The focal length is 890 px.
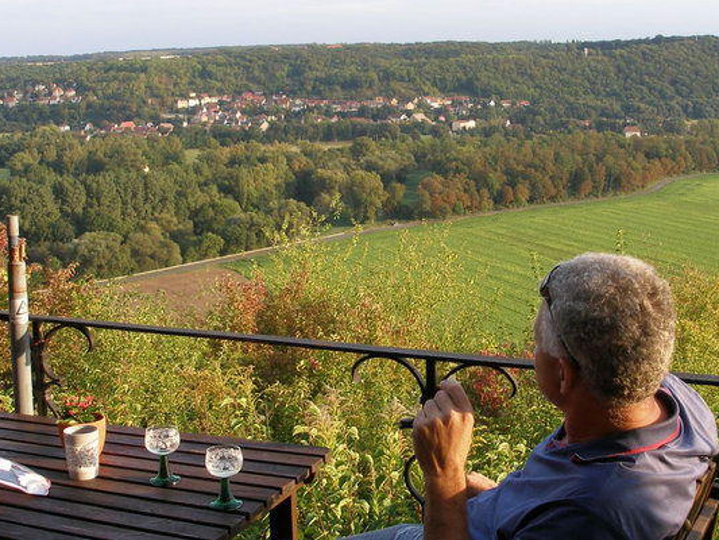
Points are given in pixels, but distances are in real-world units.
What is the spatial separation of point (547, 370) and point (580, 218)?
39.3m

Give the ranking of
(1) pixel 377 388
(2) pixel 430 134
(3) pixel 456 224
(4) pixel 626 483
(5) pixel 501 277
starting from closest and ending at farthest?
(4) pixel 626 483, (1) pixel 377 388, (5) pixel 501 277, (3) pixel 456 224, (2) pixel 430 134

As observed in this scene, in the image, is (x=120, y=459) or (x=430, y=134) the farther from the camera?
(x=430, y=134)

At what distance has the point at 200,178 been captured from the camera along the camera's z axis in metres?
36.0

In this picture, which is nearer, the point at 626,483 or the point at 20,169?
the point at 626,483

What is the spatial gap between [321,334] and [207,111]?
46089mm

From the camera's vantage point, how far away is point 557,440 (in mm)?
1647

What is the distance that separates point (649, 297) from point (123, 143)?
1650 inches

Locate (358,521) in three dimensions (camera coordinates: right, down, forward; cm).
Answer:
(0, 87, 309)

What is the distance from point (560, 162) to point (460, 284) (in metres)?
30.0

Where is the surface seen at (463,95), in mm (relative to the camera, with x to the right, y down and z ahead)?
(7519, -12650, 63692)

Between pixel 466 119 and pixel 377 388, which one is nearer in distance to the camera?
pixel 377 388

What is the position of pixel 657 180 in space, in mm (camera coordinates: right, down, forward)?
(16025, -4822, 46858)

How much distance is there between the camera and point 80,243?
89.0ft

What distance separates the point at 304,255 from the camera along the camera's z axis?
576 inches

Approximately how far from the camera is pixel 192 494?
2.07m

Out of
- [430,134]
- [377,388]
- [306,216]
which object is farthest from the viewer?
[430,134]

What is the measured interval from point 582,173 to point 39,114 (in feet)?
98.4

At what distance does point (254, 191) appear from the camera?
3417cm

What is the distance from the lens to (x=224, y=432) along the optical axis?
5.91 meters

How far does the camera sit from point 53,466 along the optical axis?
2.25m

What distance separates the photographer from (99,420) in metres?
2.25

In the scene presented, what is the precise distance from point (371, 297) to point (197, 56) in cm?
5823
